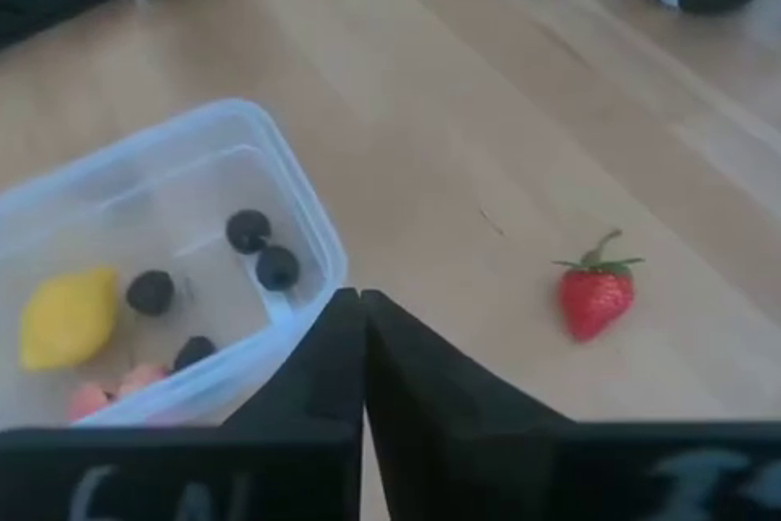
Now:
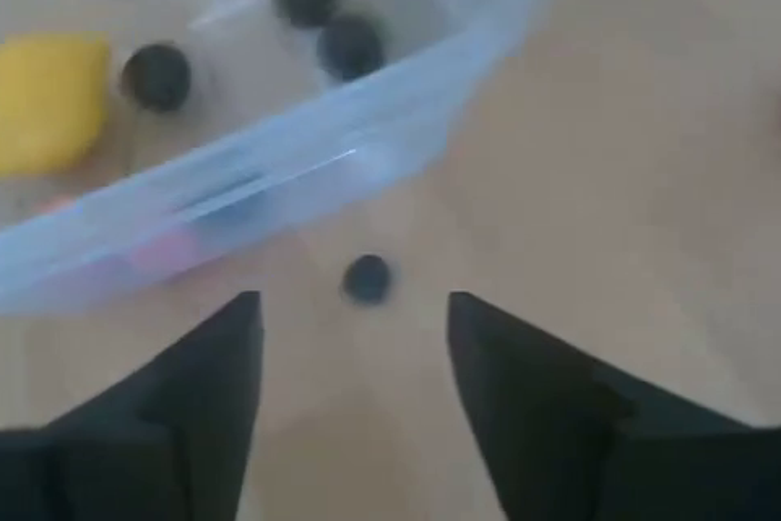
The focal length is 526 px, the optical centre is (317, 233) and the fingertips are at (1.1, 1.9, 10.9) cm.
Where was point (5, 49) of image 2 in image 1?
[52, 287]
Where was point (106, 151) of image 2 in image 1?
[115, 345]
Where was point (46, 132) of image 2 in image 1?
[77, 339]
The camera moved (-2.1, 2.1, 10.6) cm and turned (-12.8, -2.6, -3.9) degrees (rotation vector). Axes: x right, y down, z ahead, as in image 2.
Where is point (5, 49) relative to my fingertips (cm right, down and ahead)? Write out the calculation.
In image 1: (52, 287)
Lens distortion: small
With the camera's turn undone = (52, 287) rotated by (12.8, 2.6, 3.9) degrees = (81, 152)
Parallax in y = 152 - 49 = 103 px
Pixels from centre = 152 - 233 = -81 px
Depth = (focal length * move down - pixels from centre * move ahead) / parallax = (526 * 2.1 - (-81) * 10.6) / 103 = (1104.6 - (-858.6)) / 103 = 1963.2 / 103 = 19.1 cm
Right of the camera = (x - centre x) * depth / focal length = (5 - 317) * 19.1 / 526 = -11.3 cm
Down from the camera = (y - centre y) * depth / focal length = (49 - 233) * 19.1 / 526 = -6.7 cm
From the fingertips = (right, down, depth) - fingertips = (-11.3, -6.7, 19.1) - (1.1, 1.9, 10.9) = (-12.4, -8.6, 8.2) cm
Between the fingers? no
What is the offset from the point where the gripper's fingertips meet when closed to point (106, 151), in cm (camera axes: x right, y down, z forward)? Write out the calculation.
In image 1: (115, 345)
Lens distortion: small
With the camera's turn undone = (115, 345) rotated by (12.8, 2.6, 3.9) degrees = (143, 212)
Parallax in y = 212 - 151 = 61 px
Pixels from centre = 212 - 233 = -21 px
Depth = (focal length * move down - pixels from centre * move ahead) / parallax = (526 * 2.1 - (-21) * 10.6) / 61 = (1104.6 - (-222.6)) / 61 = 1327.2 / 61 = 21.8 cm
Right of the camera = (x - centre x) * depth / focal length = (106 - 317) * 21.8 / 526 = -8.7 cm
Down from the camera = (y - centre y) * depth / focal length = (151 - 233) * 21.8 / 526 = -3.4 cm
From the fingertips = (right, down, depth) - fingertips = (-8.7, -3.4, 21.8) - (1.1, 1.9, 10.9) = (-9.8, -5.3, 10.9) cm
Between the fingers? no
